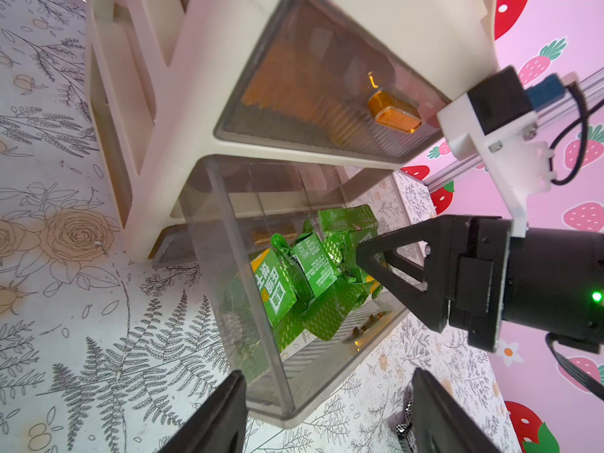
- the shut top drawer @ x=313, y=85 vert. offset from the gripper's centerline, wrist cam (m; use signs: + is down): -0.092
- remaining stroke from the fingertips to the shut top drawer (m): 0.058
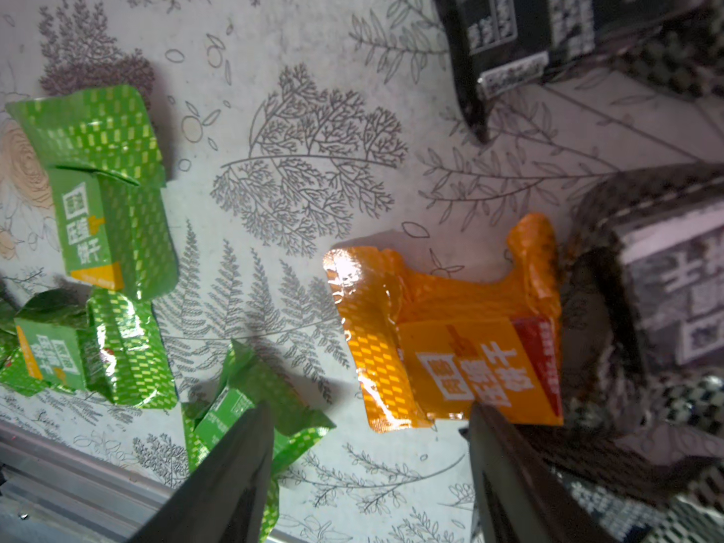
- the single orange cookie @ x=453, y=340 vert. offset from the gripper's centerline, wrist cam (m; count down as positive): -0.023
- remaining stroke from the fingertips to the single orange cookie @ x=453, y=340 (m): 0.010
